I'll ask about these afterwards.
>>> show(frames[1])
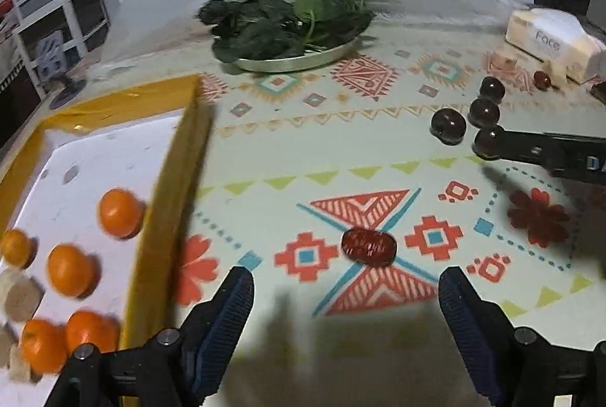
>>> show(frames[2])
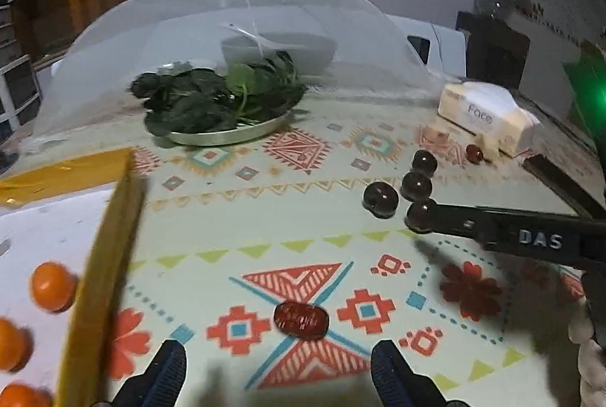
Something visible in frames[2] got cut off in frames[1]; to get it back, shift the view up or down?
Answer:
up
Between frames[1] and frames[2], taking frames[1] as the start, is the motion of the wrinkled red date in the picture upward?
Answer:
no
